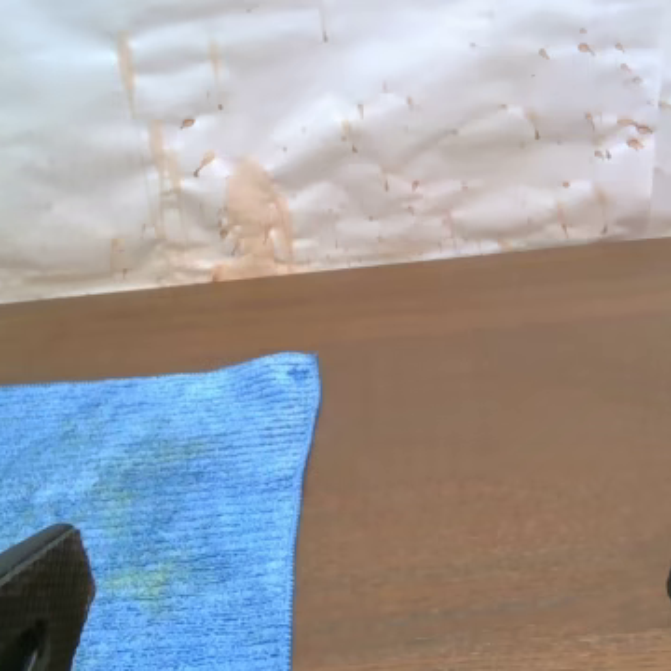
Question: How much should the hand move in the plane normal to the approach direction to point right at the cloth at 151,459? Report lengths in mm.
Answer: Left: 150 millimetres; down: 164 millimetres.

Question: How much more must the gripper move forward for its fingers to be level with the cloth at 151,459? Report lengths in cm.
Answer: About 22.6 centimetres.

